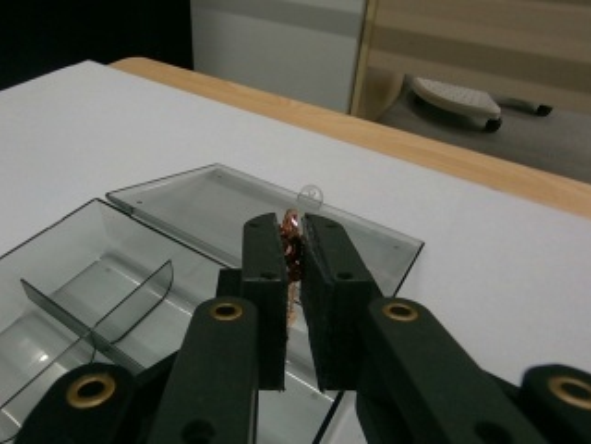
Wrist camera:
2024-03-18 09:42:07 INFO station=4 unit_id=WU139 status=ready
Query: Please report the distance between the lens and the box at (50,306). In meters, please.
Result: 0.201 meters.
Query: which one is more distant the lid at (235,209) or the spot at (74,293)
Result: The lid at (235,209).
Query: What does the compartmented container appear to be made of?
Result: Clear, transparent plastic
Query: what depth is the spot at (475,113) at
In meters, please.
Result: 1.677 meters.
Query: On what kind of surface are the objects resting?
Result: The objects are resting on a white tabletop with a wood-coloured edge.
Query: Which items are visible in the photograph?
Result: A divided transparent box with an open lid, black gripper fingers, a shiny copper-coloured item, a table, and part of a chair base
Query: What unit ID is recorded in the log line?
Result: The recorded unit ID is WU139.
